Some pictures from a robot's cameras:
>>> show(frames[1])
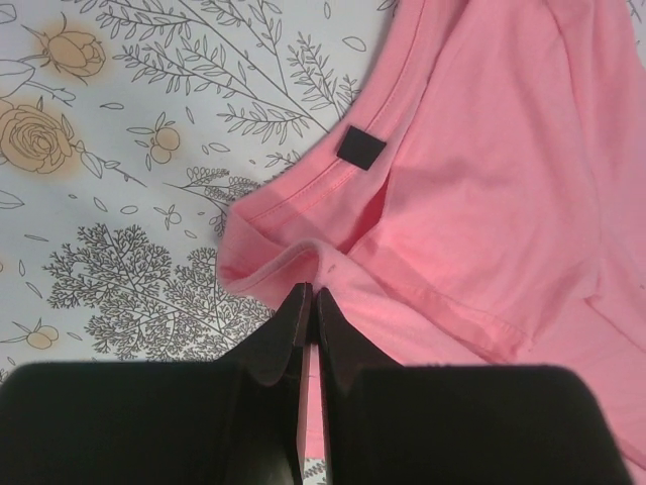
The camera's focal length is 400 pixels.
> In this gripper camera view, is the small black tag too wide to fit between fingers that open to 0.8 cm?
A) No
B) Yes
B)
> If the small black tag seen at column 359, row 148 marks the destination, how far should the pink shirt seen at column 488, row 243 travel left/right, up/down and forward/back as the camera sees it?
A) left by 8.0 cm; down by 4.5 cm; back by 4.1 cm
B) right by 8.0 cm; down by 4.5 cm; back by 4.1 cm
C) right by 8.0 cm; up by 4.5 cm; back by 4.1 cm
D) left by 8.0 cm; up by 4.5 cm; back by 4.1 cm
D)
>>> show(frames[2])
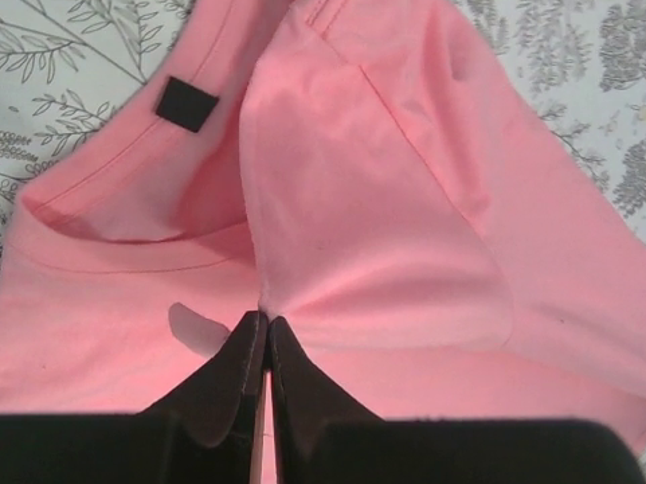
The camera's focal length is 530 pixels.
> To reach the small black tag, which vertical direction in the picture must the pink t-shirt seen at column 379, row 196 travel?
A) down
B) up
B)
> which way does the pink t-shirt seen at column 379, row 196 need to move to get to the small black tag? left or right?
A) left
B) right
A)
